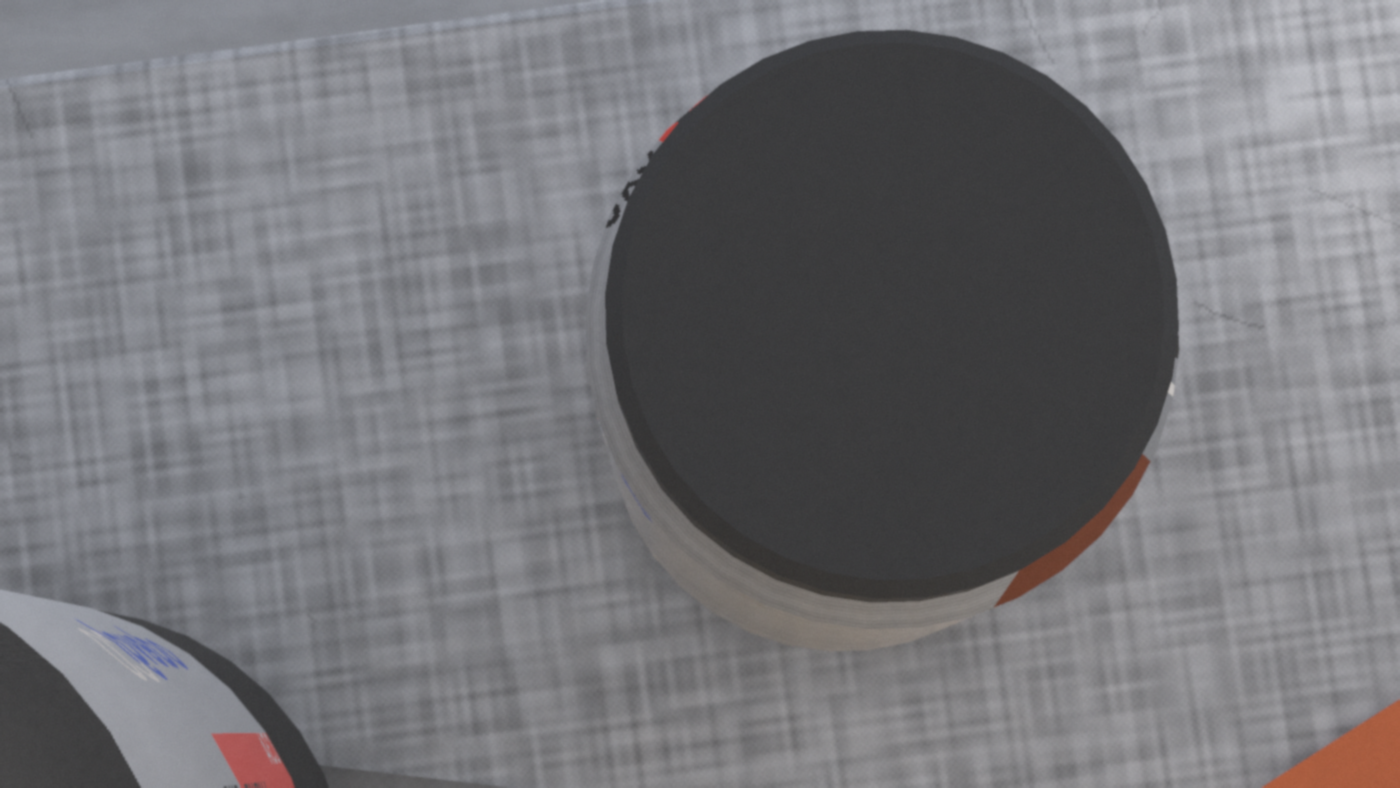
Input: The jar at (880, 338) is how far from the camera?
Output: ~34.9 centimetres
Input: Let me know whether the spot at pixel (887, 420) is farther from the camera than 80 centimetres. Yes or no?
Output: No
Input: Compute the depth of the spot at pixel (898, 513) in camera coordinates.
Output: ~34.7 centimetres
Input: Range to the spot at pixel (914, 0)?
Output: ~48.4 centimetres
Input: The spot at pixel (404, 245) — depth?
Output: ~48.0 centimetres
Input: What is the depth value of the spot at pixel (515, 322)?
Output: ~47.9 centimetres
